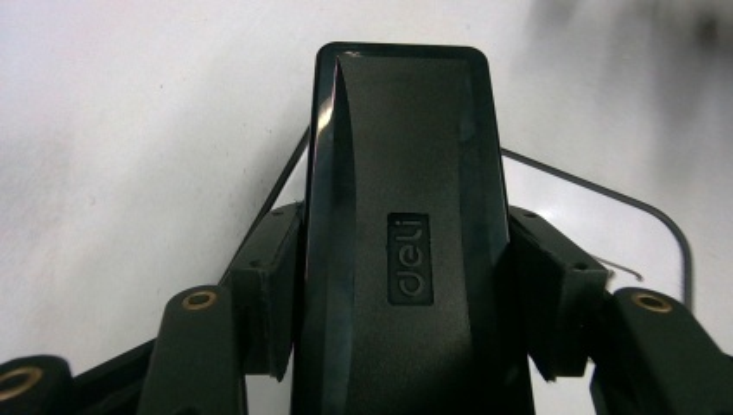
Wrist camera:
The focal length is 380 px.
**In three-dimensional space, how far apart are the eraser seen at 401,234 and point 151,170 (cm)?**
11.7 cm

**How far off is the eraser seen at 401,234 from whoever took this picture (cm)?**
7.8 cm

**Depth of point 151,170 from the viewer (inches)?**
5.8 in

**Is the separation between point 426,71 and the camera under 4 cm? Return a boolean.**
false

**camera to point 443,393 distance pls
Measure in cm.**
6.9 cm

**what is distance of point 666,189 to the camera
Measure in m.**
0.165 m

